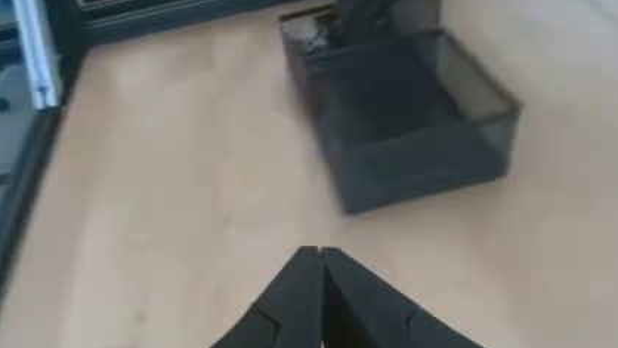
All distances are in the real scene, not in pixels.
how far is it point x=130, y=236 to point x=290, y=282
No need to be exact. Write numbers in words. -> Twenty-five centimetres
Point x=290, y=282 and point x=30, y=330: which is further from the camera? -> Point x=30, y=330
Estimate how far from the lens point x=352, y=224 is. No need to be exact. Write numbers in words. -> Twenty-nine centimetres
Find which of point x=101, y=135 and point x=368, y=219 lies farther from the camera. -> Point x=101, y=135
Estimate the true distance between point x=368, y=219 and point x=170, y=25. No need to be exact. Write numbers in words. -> Thirty-five centimetres
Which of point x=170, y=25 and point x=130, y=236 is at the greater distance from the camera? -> Point x=170, y=25
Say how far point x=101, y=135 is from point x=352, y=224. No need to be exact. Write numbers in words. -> Twenty-four centimetres
